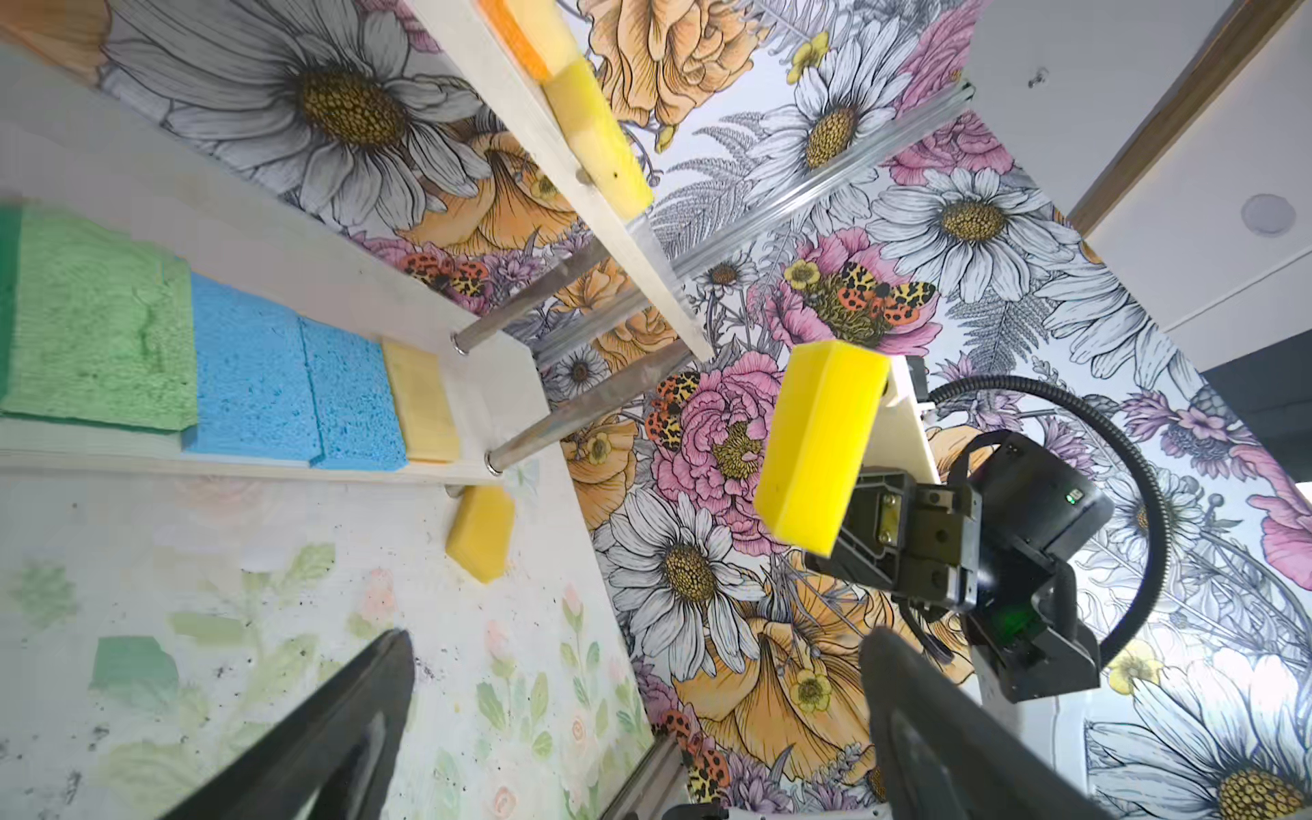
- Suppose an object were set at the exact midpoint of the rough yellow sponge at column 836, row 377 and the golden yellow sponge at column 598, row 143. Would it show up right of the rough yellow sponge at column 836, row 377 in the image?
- No
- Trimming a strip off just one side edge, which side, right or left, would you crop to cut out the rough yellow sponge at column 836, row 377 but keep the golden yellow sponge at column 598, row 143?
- Right
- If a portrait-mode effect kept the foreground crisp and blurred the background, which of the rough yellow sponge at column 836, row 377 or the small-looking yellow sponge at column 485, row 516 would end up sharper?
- The rough yellow sponge
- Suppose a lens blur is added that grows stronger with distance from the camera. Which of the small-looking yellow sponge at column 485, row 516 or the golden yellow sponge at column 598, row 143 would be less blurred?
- The golden yellow sponge
